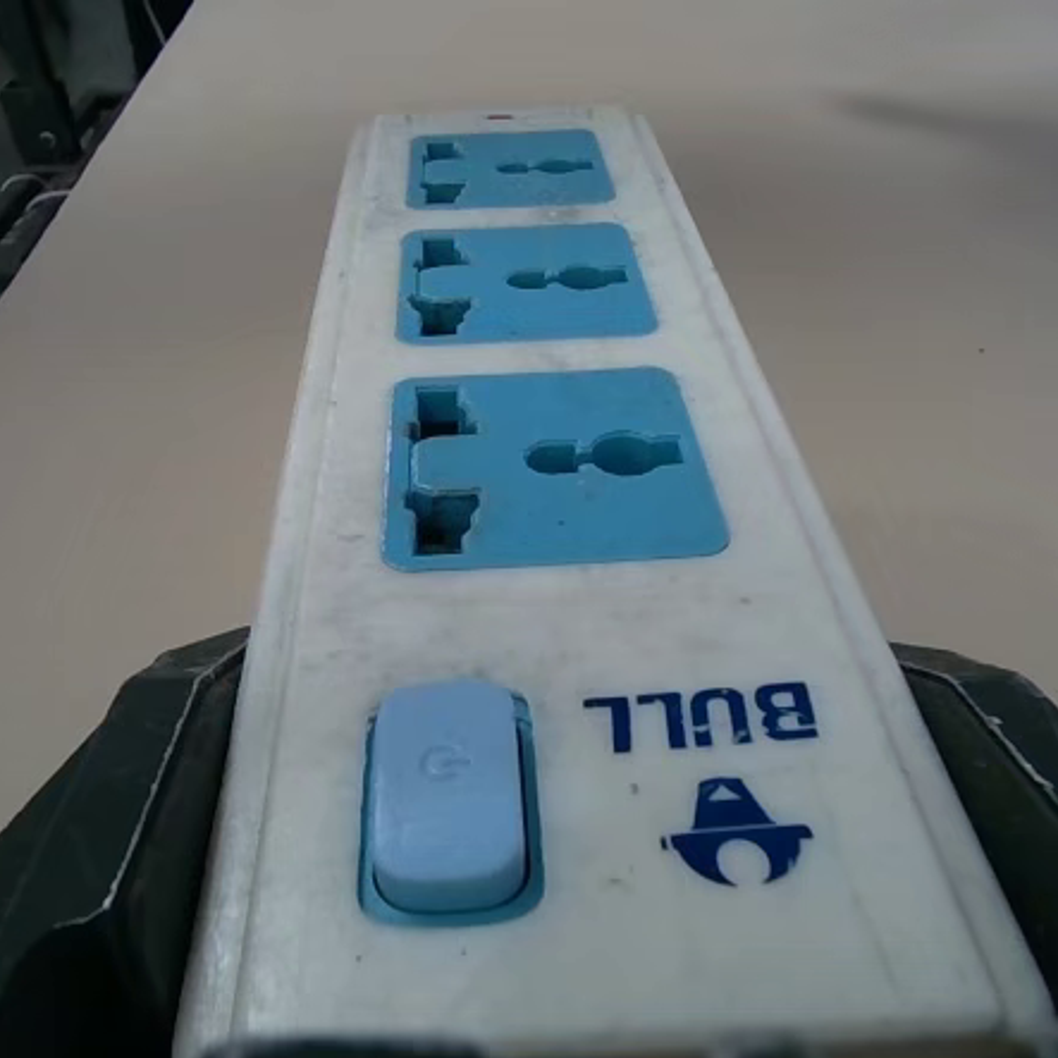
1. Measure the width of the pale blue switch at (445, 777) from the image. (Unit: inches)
Around 0.4 in.
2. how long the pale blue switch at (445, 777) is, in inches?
Around 0.6 in.
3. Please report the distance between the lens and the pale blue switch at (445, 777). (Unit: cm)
Around 6.4 cm.
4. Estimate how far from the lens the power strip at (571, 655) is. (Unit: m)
Around 0.074 m.
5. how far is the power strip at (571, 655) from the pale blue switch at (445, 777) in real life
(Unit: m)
Around 0.016 m.
